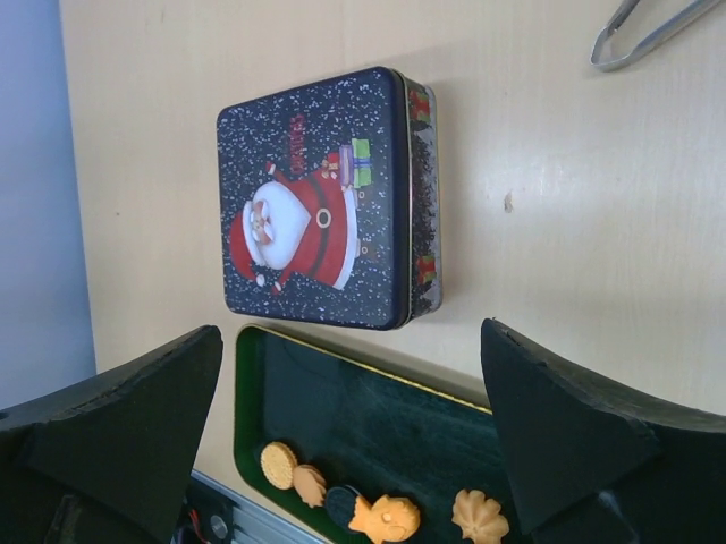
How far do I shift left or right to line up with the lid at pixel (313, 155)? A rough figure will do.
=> Roughly 3 cm left.
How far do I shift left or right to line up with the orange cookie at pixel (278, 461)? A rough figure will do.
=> Roughly 8 cm left.
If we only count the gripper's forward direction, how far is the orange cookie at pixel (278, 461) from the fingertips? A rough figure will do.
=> Approx. 6 cm.
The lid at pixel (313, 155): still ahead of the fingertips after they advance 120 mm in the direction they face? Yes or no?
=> Yes
